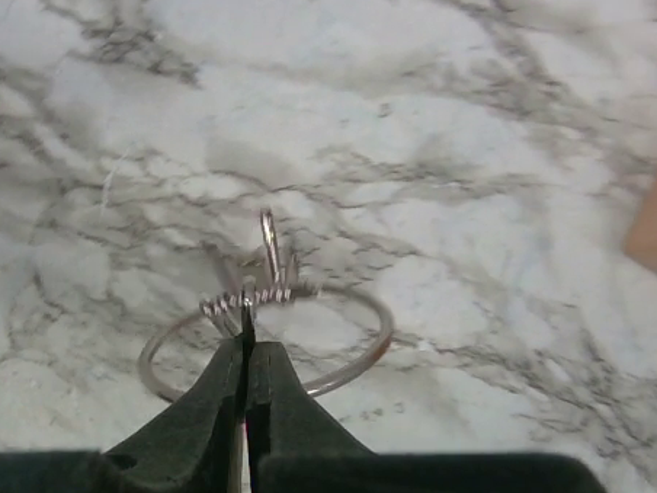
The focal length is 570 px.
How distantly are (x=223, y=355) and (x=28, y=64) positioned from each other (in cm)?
25.1

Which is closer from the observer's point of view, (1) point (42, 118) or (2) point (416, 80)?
(1) point (42, 118)

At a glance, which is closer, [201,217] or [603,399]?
[201,217]

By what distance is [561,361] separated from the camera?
1.097 ft

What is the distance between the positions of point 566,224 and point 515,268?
0.130 ft

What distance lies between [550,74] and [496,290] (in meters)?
0.128

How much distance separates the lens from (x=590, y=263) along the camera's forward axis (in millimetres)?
342

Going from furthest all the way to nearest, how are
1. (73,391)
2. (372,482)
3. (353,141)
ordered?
(353,141) → (73,391) → (372,482)

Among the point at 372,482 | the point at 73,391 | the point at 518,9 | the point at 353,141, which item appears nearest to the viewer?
the point at 372,482

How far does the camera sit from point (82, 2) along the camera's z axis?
1.000 ft

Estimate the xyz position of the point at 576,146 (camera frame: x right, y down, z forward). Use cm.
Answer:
(14.2, -5.7, 34.6)

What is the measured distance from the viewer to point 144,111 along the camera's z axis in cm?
30.6

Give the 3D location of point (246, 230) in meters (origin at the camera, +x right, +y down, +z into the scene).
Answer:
(-0.045, -0.008, 0.310)

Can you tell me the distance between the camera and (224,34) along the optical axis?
0.316 m

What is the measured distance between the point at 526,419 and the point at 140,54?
0.295m

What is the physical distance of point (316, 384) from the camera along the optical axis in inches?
12.20

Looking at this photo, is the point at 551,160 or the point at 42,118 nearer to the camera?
the point at 42,118

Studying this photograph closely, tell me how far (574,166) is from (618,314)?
0.089 metres

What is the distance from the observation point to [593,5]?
354 mm

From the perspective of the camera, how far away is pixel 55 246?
293 millimetres

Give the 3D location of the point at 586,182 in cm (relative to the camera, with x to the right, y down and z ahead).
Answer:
(14.8, -3.6, 34.5)

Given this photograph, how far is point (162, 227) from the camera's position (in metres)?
0.303

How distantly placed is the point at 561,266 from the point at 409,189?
9.9 cm
